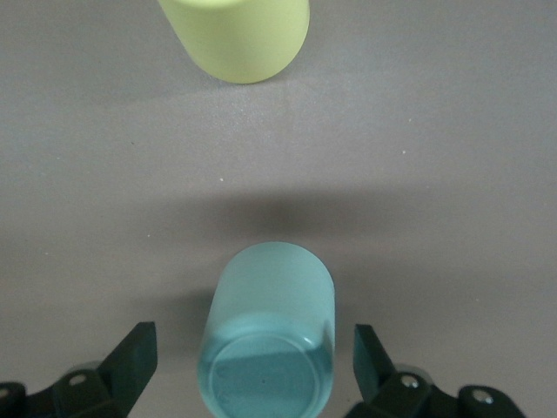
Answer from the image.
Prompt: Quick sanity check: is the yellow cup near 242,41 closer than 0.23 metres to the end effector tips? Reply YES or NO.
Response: YES.

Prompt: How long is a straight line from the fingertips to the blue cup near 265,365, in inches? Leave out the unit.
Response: 1.5

